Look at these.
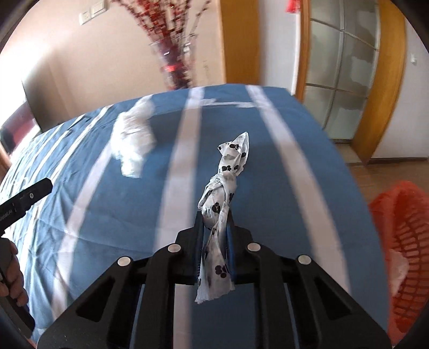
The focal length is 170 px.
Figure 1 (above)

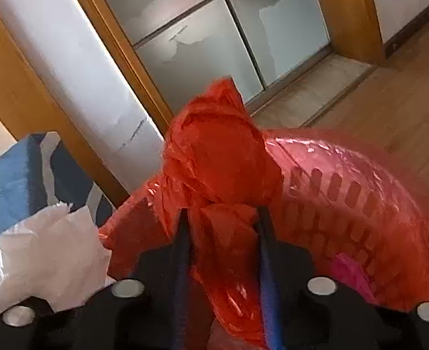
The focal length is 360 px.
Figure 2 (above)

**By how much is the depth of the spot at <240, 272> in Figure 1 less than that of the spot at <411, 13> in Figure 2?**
137 cm

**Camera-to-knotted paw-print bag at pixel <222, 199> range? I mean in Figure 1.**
Approximately 12 cm

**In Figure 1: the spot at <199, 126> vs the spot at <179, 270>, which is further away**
The spot at <199, 126>

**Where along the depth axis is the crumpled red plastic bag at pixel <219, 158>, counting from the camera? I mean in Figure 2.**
Approximately 13 cm

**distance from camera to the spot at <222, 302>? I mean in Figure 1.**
Approximately 9 cm

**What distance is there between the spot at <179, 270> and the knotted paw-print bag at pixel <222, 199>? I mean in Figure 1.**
Approximately 6 cm

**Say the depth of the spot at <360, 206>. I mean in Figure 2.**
Approximately 28 cm

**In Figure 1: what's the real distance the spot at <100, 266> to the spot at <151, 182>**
Approximately 11 cm

